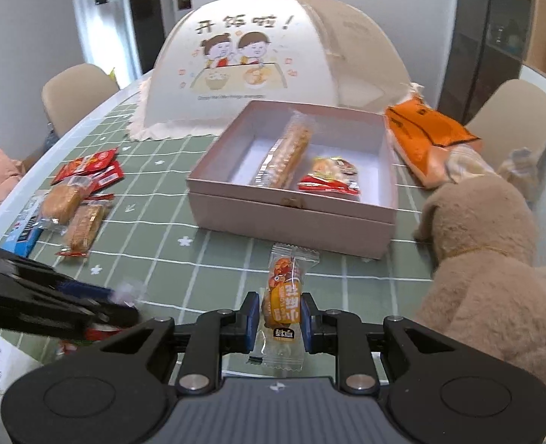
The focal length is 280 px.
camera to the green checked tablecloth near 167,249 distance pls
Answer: 28.8 cm
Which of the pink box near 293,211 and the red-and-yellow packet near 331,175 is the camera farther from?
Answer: the red-and-yellow packet
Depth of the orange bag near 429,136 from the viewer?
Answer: 33.3 cm
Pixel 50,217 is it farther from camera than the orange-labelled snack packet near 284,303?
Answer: yep
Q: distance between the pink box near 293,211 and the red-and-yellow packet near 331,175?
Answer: 10.5 cm
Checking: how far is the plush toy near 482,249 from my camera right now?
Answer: 17.5 cm
